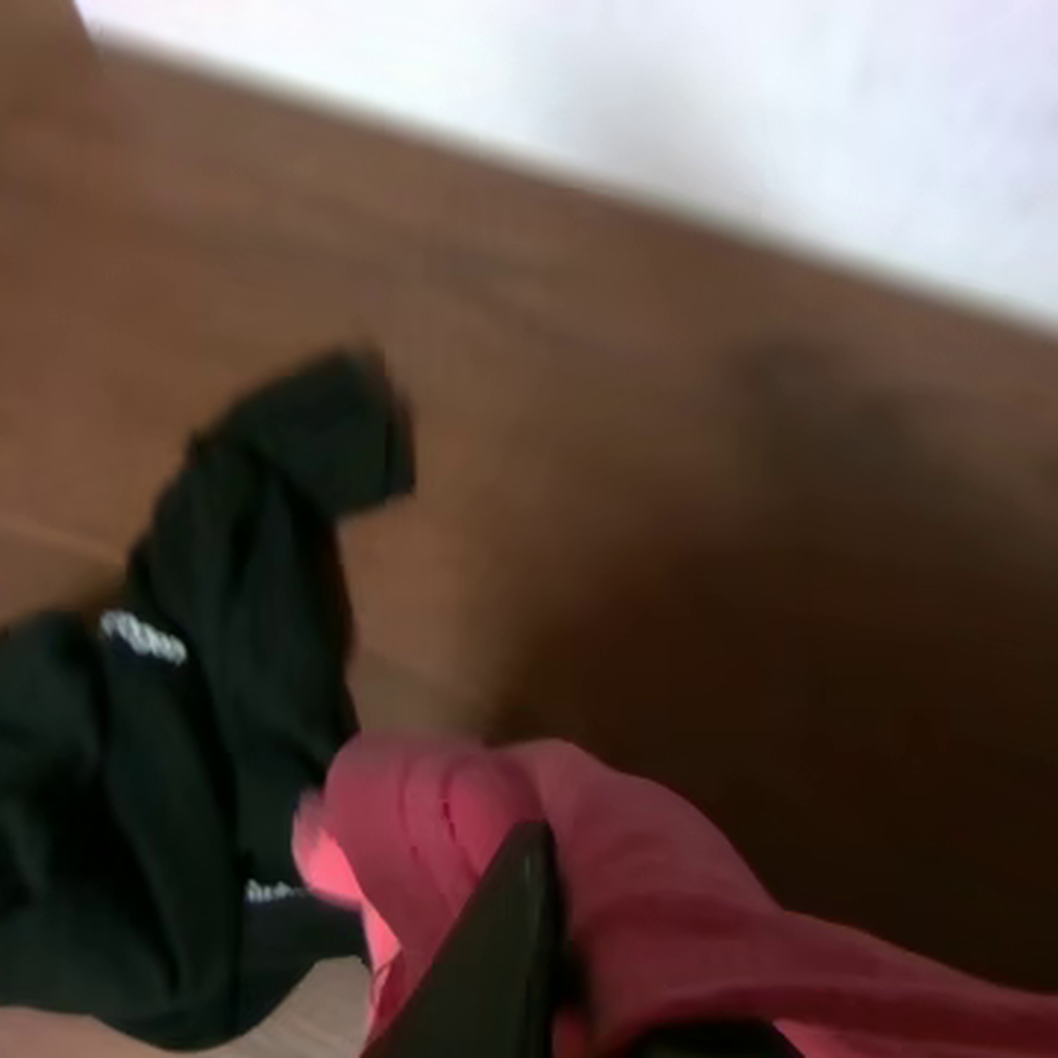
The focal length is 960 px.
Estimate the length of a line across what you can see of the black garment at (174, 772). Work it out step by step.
True size ≈ 20.1 cm
Opposite edges: (72, 615), (305, 971)
Size in pixels = √((305 - 72)² + (971 - 615)²) = 425 px
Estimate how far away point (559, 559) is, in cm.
53.4
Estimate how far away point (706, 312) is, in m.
0.603
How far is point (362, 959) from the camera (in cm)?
44.6
